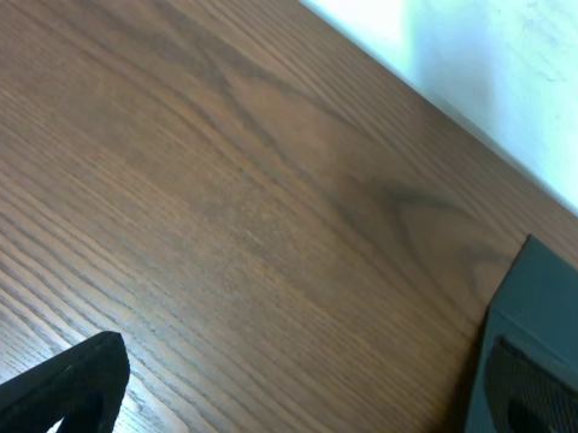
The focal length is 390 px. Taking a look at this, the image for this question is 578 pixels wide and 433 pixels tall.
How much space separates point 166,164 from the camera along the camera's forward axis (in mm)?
321

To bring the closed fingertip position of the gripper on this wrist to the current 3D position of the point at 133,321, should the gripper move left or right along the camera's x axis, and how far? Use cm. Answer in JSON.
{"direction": "left", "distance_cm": 12.0}

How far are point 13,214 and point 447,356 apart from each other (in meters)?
0.365

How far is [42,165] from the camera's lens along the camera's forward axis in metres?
0.308

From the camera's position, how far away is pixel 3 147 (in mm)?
306

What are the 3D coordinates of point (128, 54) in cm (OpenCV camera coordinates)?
(-13.4, -13.6, 33.1)

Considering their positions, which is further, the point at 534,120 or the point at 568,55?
the point at 534,120

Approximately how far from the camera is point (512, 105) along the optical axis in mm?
333

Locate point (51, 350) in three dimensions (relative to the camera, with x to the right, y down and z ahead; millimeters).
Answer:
(-174, 98, 289)

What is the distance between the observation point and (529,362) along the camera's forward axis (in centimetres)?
7.6

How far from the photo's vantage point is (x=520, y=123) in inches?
13.46

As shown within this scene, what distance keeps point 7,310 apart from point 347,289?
0.257 metres

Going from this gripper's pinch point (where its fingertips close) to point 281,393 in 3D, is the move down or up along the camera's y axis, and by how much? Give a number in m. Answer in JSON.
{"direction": "down", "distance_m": 0.105}

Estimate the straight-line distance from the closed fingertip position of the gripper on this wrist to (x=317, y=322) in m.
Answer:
0.230

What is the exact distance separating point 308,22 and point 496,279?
11.46 inches

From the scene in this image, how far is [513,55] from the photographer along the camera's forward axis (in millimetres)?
297

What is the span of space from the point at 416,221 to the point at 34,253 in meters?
0.308

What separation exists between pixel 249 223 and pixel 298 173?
0.194 feet

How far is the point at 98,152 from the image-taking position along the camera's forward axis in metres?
0.315

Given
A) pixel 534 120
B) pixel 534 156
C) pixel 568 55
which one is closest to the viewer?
pixel 568 55

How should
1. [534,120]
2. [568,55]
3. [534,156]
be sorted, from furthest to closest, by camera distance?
[534,156], [534,120], [568,55]

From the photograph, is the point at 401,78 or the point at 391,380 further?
the point at 401,78

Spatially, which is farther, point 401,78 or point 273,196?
point 401,78

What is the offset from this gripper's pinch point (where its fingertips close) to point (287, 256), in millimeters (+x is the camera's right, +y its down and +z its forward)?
(-3, -1, 228)

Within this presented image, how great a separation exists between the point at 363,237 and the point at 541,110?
0.184 metres

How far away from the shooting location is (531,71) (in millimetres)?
298

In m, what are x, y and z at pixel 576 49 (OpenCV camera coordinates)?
(0.203, -0.118, 0.267)
